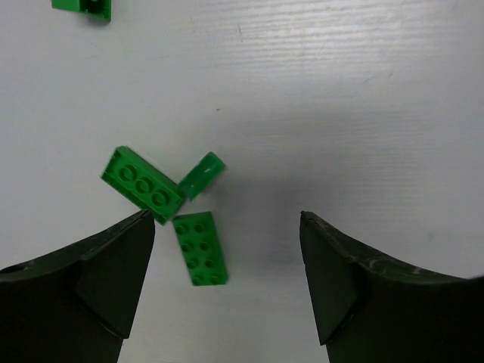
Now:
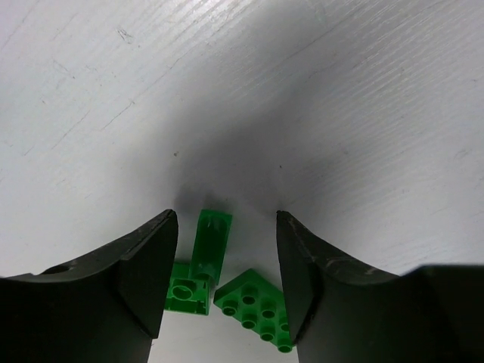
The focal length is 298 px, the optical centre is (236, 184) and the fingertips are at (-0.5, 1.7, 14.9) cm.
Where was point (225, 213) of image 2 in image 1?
[221, 163]
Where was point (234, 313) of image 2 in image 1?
[182, 233]
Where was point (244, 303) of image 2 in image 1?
[193, 229]
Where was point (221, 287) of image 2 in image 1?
[183, 215]
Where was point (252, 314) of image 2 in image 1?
[191, 243]
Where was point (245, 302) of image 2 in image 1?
[195, 228]
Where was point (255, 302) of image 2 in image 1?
[200, 233]
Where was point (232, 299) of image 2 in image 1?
[186, 224]
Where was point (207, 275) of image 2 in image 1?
[185, 195]
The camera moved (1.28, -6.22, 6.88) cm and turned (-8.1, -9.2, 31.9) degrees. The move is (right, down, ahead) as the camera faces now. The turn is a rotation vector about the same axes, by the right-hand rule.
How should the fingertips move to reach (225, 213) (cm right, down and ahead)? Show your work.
In image 1: (221, 163)
Lens distortion: small
Corrected for the turn = (221, 163) rotated by (8.1, 9.2, -31.9) degrees = (246, 120)
Shift in y = 120 - 213 = -93 px
Pixels from centre = 120 - 184 = -64 px
Depth = (focal length · move down - pixels from centre · move ahead) / shift = (298 · (-6.22) - (-64) · 6.88) / (-93) = (-1853.56 - (-440.32)) / (-93) = -1413.24 / (-93) = 15.2 cm
Right of the camera = (x - centre x) · depth / focal length = (225 - 236) · 15.2 / 298 = -0.6 cm
Down from the camera = (y - centre y) · depth / focal length = (213 - 184) · 15.2 / 298 = 1.5 cm
Offset = (right, down, depth) - fingertips = (-0.6, 1.5, 15.2) - (-0.5, 1.7, 14.9) = (-0.1, -0.2, 0.3) cm
Between the fingers? yes
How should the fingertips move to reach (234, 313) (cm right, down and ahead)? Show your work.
In image 1: (182, 233)
Lens distortion: small
Corrected for the turn = (182, 233) rotated by (8.1, 9.2, -31.9) degrees = (250, 200)
Shift in y = 200 - 313 = -113 px
Pixels from centre = 200 - 184 = 16 px
Depth = (focal length · move down - pixels from centre · move ahead) / shift = (298 · (-6.22) - 16 · 6.88) / (-113) = (-1853.56 - 110.08) / (-113) = -1963.64 / (-113) = 17.4 cm
Right of the camera = (x - centre x) · depth / focal length = (234 - 236) · 17.4 / 298 = -0.1 cm
Down from the camera = (y - centre y) · depth / focal length = (313 - 184) · 17.4 / 298 = 7.5 cm
Offset = (right, down, depth) - fingertips = (-0.1, 7.5, 17.4) - (-0.5, 1.7, 14.9) = (0.4, 5.8, 2.5) cm
Between the fingers? no
